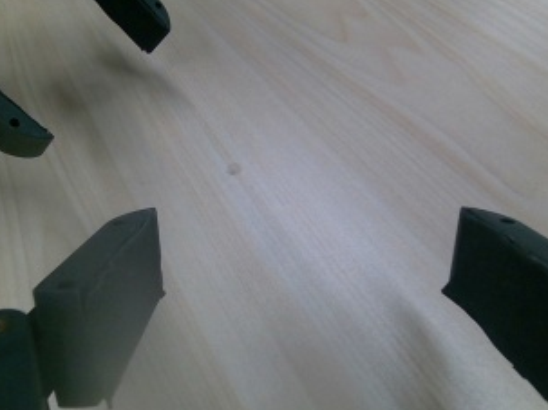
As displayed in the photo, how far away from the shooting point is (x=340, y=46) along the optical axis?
20.1cm

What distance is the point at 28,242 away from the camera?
163 mm

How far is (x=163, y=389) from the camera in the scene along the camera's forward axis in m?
0.127

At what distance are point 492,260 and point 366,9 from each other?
17.6 centimetres

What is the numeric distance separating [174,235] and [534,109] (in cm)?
15.9

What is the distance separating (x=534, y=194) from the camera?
0.479 ft

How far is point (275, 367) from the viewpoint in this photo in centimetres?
12.7

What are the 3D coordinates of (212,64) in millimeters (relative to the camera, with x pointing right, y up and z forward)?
(-32, 74, 207)

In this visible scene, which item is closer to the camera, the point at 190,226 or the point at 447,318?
the point at 447,318

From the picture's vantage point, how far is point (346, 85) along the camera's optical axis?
18.6 cm

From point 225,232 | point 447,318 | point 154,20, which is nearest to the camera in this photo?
point 447,318

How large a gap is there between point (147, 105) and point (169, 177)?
1.96 inches

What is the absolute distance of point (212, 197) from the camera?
0.164 metres

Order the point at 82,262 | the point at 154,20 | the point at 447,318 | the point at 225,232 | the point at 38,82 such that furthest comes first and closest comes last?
the point at 38,82, the point at 154,20, the point at 225,232, the point at 447,318, the point at 82,262

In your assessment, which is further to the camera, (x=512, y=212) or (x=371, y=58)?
(x=371, y=58)

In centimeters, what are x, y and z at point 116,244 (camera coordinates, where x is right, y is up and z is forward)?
(-2.7, -0.7, 6.8)

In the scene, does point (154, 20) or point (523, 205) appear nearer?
point (523, 205)

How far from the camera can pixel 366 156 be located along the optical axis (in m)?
0.164

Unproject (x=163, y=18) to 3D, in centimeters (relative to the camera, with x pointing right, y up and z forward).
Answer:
(-5.0, 8.4, 17.7)

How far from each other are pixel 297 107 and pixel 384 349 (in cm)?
11.1

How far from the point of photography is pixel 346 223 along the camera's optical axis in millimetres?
150

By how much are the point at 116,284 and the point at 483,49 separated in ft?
0.644

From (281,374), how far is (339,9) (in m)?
0.189
